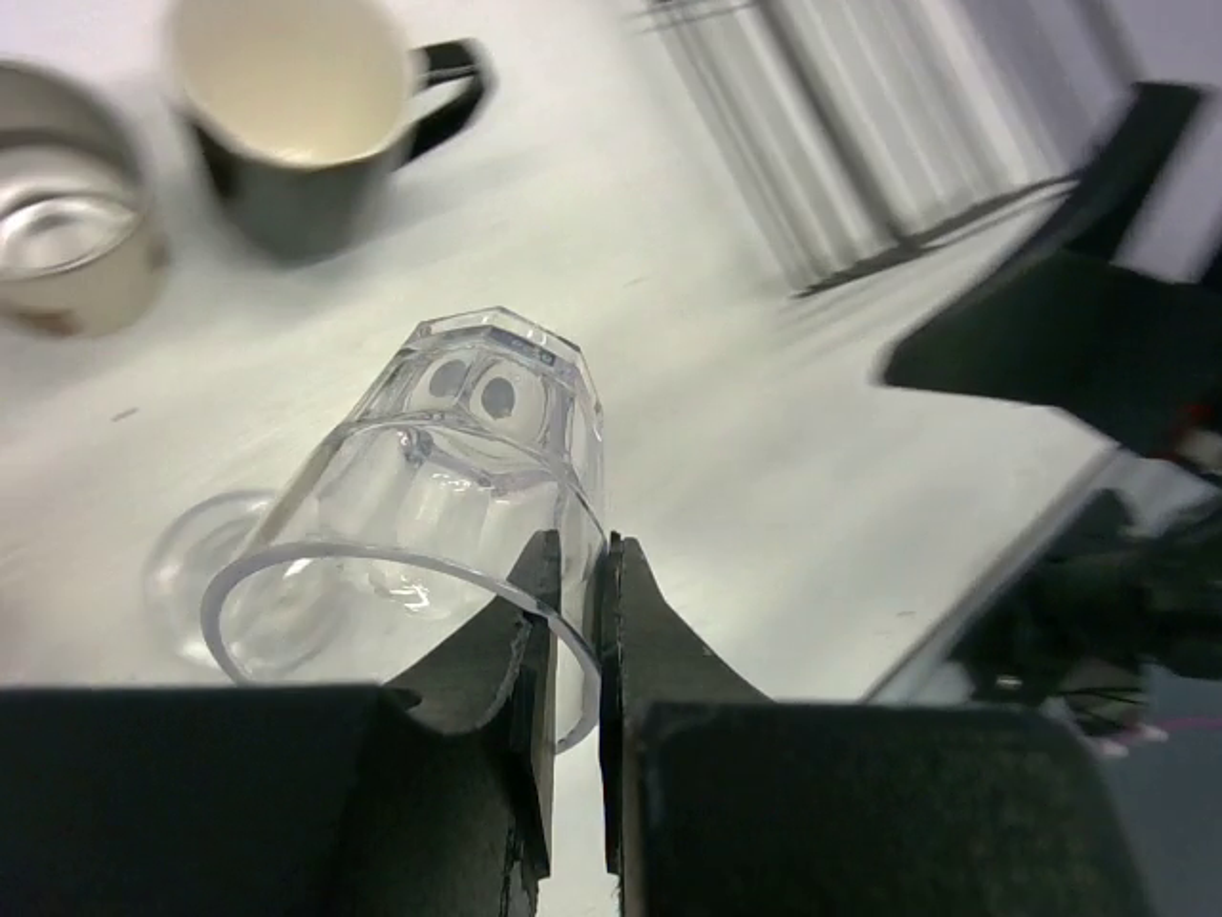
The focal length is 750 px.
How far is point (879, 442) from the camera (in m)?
0.474
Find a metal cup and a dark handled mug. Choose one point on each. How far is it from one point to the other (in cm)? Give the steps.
Metal cup: at (96, 191), depth ≈ 31.4 cm
Dark handled mug: at (298, 90), depth ≈ 26.2 cm
Gap across the image ≈ 11.1 cm
Depth gap = 31.4 - 26.2 = 5.2 cm
Distance = √(gap across the image² + depth gap²) = √(11.1² + 5.2²) = 12.3 cm
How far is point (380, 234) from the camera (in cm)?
36.7
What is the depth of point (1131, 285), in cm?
22.4
